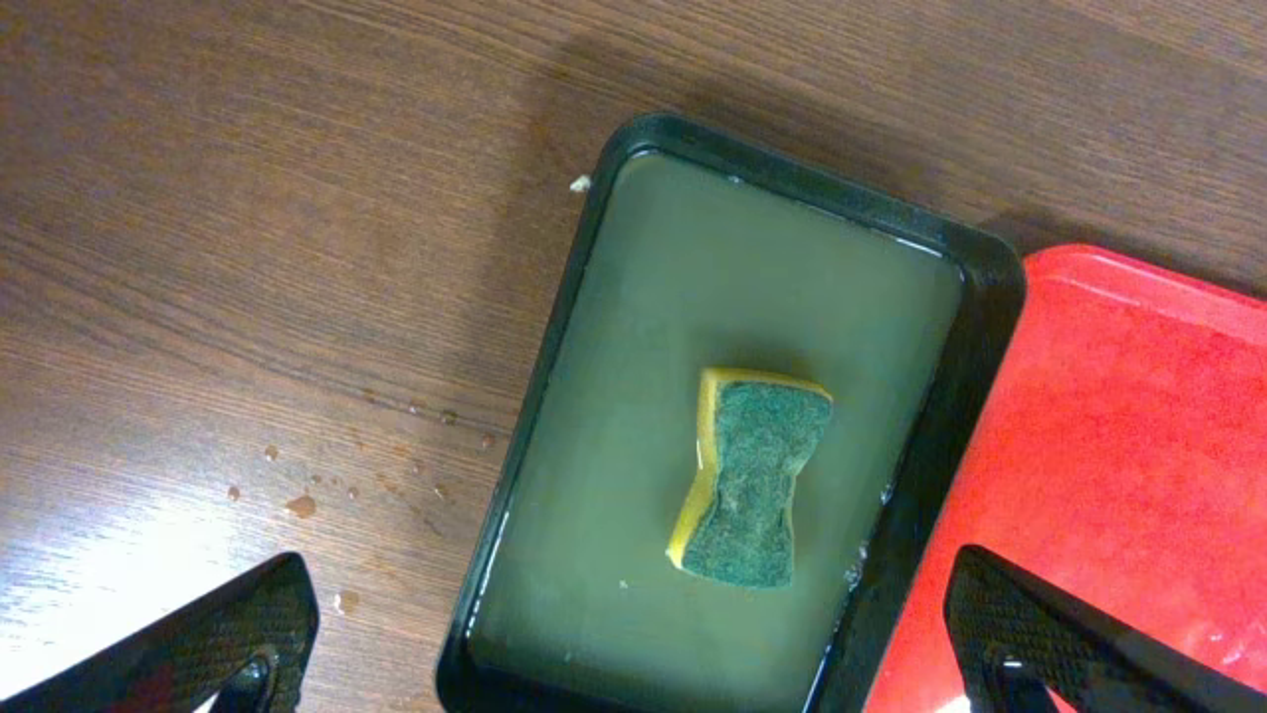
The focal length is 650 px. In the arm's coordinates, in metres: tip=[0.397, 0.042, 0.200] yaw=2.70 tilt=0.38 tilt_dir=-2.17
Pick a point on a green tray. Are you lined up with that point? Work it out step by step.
Green tray: at (575, 377)
Where the gripper would land: (607, 393)
Gap right in the picture ≈ -0.015 m
Gap up in the picture ≈ 0.008 m
Picture right, in the arm's axes = (cos(yaw), sin(yaw)) = (cos(2.70), sin(2.70)) = (-0.904, 0.427)
Picture up, in the arm's axes = (-sin(yaw), cos(yaw)) = (-0.427, -0.904)
Move = gap right × picture right + gap up × picture up = -0.015 × (-0.904, 0.427) + 0.008 × (-0.427, -0.904) = (0.010, -0.014) m
Goal = tip + move = (0.397, 0.042) + (0.010, -0.014) = (0.407, 0.028) m
Distance to move = √(0.010² + (-0.014)²) = 0.017 m
Lined up (within 0.02 m)? 0.017 < 0.02, so yes
